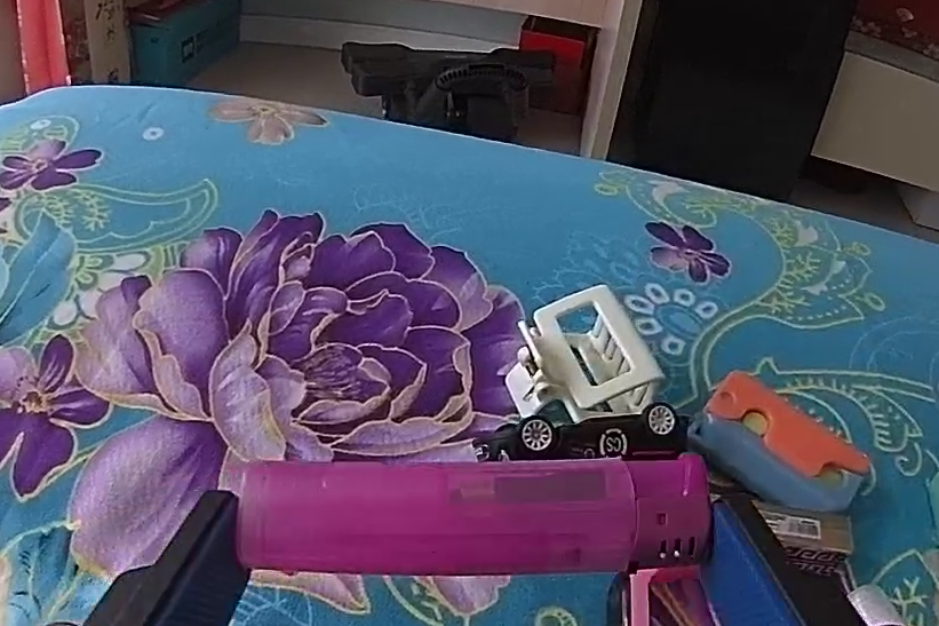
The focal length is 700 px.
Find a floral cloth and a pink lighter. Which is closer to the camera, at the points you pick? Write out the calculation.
Floral cloth: at (96, 304), depth ≈ 28.1 cm
Pink lighter: at (591, 512), depth ≈ 11.1 cm
Depths: 11.1 < 28.1
Closer to the camera: pink lighter
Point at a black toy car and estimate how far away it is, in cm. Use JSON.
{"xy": [649, 434], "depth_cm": 22.9}
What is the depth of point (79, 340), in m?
0.26
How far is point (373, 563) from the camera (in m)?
0.11
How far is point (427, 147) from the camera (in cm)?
41.8
